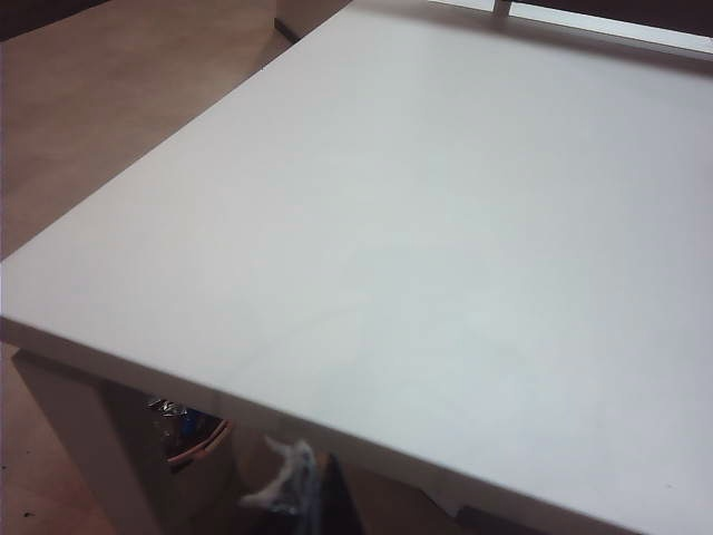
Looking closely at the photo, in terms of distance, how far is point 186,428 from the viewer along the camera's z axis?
0.73 m

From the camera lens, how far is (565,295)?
291 mm

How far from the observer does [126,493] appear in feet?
1.15

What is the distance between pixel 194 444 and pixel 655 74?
0.75 metres

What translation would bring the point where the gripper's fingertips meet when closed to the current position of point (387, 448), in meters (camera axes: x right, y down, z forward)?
(0.018, 0.038, 0.119)

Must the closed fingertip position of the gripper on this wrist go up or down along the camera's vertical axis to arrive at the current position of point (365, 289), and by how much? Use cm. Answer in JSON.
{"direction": "up", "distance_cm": 2.6}

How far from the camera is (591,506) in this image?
202 millimetres

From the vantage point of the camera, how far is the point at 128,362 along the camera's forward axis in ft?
0.78

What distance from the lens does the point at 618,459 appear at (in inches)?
8.58

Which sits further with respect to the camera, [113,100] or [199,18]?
[199,18]

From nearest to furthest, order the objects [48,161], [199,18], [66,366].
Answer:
[66,366], [48,161], [199,18]

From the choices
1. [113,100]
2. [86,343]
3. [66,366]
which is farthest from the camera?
[113,100]

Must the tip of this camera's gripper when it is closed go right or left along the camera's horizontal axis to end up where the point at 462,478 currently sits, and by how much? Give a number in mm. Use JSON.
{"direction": "right", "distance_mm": 49}

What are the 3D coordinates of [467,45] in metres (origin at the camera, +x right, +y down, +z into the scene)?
(0.118, -0.261, 0.592)

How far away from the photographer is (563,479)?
0.21 m

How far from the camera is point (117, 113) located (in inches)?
70.63

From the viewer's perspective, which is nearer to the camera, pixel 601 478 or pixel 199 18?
pixel 601 478

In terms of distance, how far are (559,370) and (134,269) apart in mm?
230

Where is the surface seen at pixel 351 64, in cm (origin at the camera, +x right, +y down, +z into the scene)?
(-1.5, -21.0, 52.0)

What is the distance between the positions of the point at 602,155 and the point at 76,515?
0.90 metres

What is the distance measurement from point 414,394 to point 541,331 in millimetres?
83

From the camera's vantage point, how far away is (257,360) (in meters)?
0.24

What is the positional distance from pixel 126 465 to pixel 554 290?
0.942ft

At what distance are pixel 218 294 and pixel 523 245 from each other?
0.19m

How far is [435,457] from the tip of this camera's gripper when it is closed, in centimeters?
13.0

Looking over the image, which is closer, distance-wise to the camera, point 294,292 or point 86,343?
point 86,343

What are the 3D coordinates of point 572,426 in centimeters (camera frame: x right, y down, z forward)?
(9.2, 7.1, 22.8)
